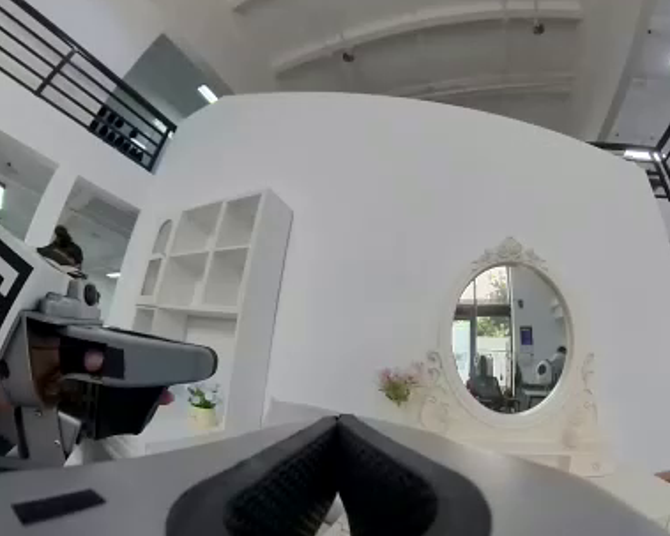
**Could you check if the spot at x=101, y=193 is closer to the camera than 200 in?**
Yes.

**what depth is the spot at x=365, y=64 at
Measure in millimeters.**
Around 3932 mm.

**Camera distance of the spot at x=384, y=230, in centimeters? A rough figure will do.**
Around 123 cm.

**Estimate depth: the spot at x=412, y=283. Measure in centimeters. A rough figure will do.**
Around 108 cm.

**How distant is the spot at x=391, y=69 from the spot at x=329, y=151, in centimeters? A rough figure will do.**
Around 367 cm.

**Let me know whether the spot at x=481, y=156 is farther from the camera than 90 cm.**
Yes.

